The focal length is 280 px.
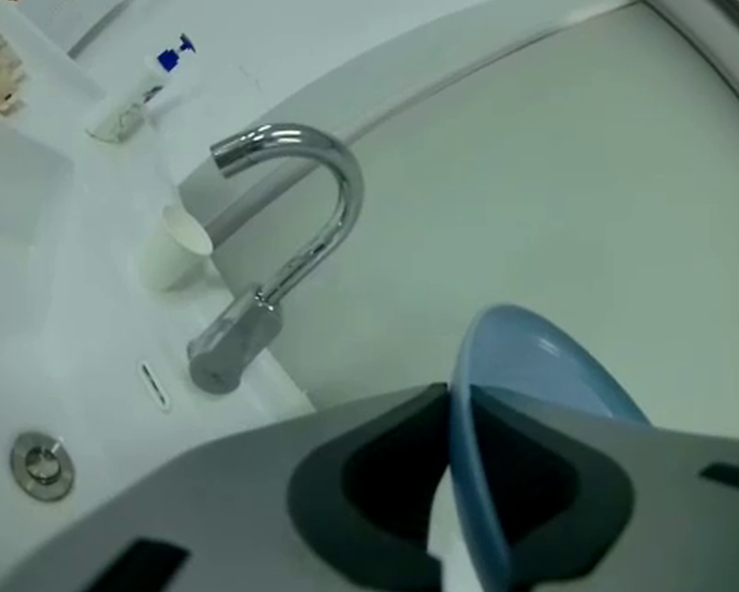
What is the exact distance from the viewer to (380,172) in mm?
490

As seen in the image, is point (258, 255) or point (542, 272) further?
point (258, 255)

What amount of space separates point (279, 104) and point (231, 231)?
0.840 ft

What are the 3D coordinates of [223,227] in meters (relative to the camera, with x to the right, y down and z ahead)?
(-0.282, -0.120, 0.523)

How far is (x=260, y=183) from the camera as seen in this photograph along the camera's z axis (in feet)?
1.621

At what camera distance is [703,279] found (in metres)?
0.348

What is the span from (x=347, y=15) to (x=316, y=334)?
1.846ft

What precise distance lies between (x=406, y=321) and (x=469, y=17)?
59.1 centimetres

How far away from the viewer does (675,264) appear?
1.205 feet

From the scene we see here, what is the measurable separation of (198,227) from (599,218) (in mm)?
666

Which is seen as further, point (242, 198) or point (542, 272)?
point (242, 198)

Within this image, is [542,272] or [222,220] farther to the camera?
[222,220]

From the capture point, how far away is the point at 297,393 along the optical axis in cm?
35.1

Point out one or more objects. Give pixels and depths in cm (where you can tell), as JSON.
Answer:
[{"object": "blue cap", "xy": [172, 65]}, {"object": "curved chrome tap", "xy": [349, 189], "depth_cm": 22.7}, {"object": "white cup", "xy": [168, 257]}]

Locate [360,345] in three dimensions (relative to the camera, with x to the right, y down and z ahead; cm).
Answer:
(-1.6, 8.3, 48.0)

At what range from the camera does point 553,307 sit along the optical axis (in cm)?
42.2

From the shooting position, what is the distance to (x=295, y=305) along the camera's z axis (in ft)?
1.641

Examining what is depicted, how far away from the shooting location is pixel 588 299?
409 millimetres
